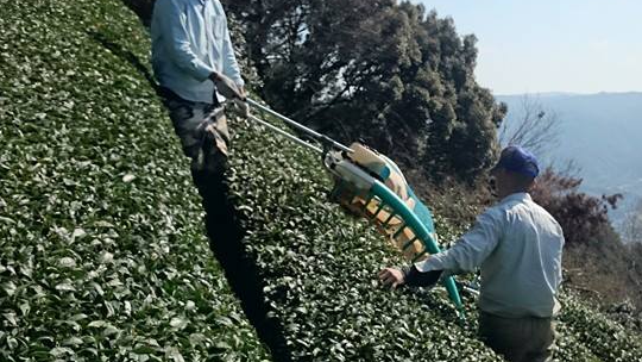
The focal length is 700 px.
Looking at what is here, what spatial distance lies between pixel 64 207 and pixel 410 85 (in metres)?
20.7

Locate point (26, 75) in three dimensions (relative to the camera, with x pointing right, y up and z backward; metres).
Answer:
(-2.36, 0.86, -6.04)

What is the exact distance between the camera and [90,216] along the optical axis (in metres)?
4.18

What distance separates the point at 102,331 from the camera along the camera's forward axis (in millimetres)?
2976

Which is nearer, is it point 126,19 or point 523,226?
point 523,226

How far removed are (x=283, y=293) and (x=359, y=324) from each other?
65cm

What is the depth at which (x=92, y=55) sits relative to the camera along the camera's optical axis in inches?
293

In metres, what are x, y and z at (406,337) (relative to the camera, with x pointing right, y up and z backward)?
(0.54, -0.99, -4.38)

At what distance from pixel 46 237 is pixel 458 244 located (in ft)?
8.49

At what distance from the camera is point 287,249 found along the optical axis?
206 inches

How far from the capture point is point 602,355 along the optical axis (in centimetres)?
837

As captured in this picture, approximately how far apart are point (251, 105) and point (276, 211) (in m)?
2.44

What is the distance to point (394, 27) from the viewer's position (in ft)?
78.3

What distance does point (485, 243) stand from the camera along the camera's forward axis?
4.88 metres

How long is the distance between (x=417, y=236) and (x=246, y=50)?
13.9 meters

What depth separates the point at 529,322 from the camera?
16.9 ft

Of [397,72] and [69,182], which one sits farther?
[397,72]

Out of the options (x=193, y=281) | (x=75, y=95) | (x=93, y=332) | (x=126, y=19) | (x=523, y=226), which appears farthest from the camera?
(x=126, y=19)

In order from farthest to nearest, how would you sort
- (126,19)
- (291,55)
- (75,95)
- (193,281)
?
(291,55) → (126,19) → (75,95) → (193,281)

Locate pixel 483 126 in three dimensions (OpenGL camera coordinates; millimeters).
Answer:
(6443, 2151, -27082)

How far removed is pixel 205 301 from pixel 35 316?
1100 millimetres

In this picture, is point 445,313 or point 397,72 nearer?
point 445,313

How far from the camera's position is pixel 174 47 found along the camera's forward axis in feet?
22.3
